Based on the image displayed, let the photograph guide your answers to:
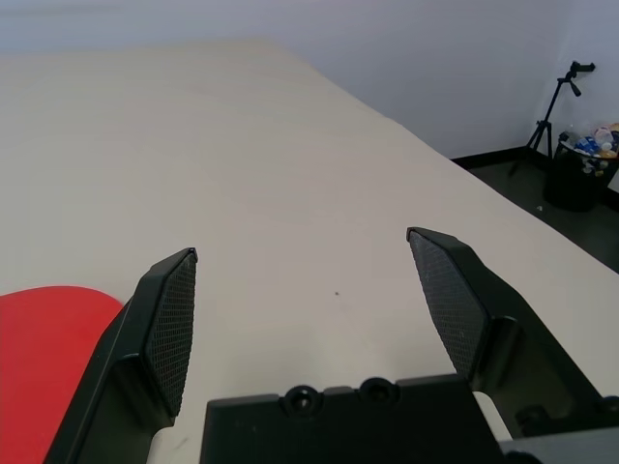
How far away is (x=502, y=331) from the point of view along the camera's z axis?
8.5 cm

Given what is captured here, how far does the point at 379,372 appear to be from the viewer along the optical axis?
0.20 meters
